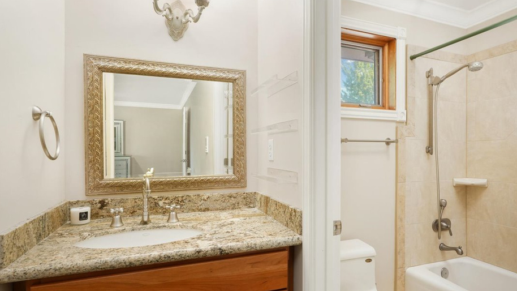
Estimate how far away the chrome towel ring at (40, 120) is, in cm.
106.1
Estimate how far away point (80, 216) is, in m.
1.318
